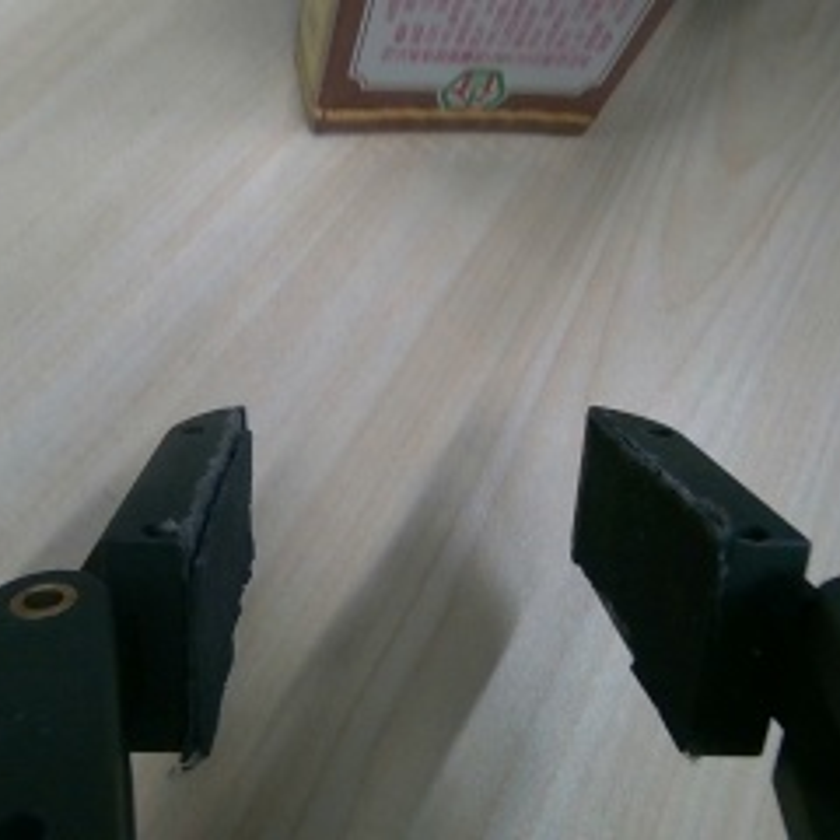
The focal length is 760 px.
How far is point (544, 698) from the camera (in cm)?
11.6
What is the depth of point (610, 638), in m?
0.12
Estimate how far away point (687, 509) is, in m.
0.07
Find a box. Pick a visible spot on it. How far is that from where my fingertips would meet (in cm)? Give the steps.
Where the fingertips would meet: at (415, 470), depth ≈ 11.4 cm
Box: at (505, 64), depth ≈ 14.0 cm
Forward = object depth - fingertip depth = 14.0 - 11.4 = 2.6 cm
Right of the fingertips ≈ 1.9 cm
Down from the fingertips ≈ -7.3 cm
Straight-line distance = sqrt(forward^2 + right^2 + down^2) = sqrt(2.6^2 + 1.9^2 + (-7.3)^2) = 8.0 cm
